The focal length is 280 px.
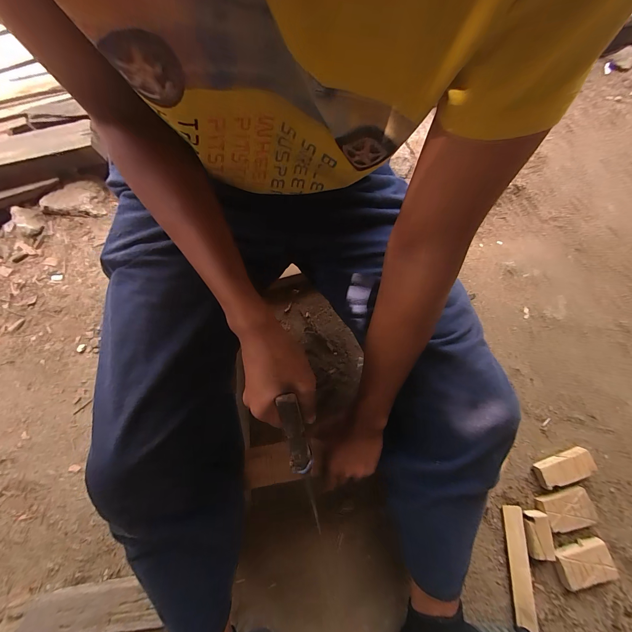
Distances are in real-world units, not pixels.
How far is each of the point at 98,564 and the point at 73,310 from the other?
1.618ft

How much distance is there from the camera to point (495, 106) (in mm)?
161

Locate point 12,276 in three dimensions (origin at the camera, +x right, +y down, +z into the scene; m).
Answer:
(-0.686, -0.089, 0.643)

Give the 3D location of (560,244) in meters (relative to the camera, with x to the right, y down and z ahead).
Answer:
(0.582, -0.170, 0.677)

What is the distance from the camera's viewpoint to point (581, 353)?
0.597m

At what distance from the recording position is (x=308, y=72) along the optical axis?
17.0cm

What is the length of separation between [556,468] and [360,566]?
1.344 feet

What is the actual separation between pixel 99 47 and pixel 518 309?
0.727m

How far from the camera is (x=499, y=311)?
62.3 cm

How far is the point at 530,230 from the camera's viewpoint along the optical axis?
2.264 feet

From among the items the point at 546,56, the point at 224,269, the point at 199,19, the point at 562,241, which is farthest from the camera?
the point at 562,241

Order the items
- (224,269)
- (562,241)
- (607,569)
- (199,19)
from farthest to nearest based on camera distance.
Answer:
(562,241) > (607,569) > (224,269) > (199,19)

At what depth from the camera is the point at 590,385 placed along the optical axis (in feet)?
1.914

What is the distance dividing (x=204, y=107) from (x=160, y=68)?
35mm

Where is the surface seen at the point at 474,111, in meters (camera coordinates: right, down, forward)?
(0.093, -0.120, 0.167)

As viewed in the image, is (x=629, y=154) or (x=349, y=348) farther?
(x=629, y=154)

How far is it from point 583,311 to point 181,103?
0.804m

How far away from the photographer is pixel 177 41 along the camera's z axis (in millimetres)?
174

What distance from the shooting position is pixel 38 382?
592 millimetres

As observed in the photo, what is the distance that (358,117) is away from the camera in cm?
19.7

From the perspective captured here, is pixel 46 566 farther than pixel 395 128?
Yes

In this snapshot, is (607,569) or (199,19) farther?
(607,569)

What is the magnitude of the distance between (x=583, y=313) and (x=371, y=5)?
2.415 ft
